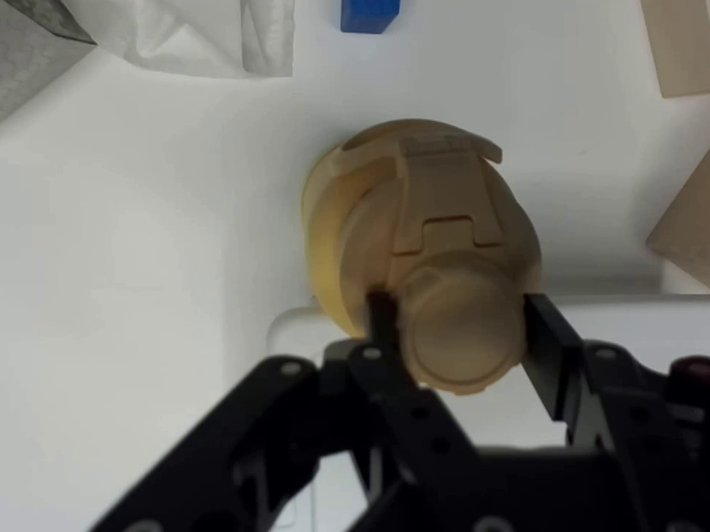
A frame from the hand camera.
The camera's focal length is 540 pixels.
Query: If I drew a straight line from the spot at pixel (212, 114) to the cap seen at (462, 337), how long would it be?
Result: 290 mm
Query: From where this photo was taken, how far away is the cap seen at (462, 337)?
Result: 152 mm
Query: Measure the straight-line distance from the spot at pixel (16, 499) to the spot at pixel (418, 28).
Result: 471 mm
Query: What margin of depth does the spot at pixel (255, 103) have over the spot at pixel (390, 246)?
Result: 213 mm
Query: Can you measure the spot at pixel (255, 103) to the spot at pixel (73, 205)?
Result: 147 mm
Query: Quick sanity check: the spot at pixel (73, 205) more than 700 mm out from the camera? Write 1 for yes and 0 for no.
Result: 0
Query: Looking at this photo, what's the depth of the spot at pixel (418, 28)?
Result: 380 mm
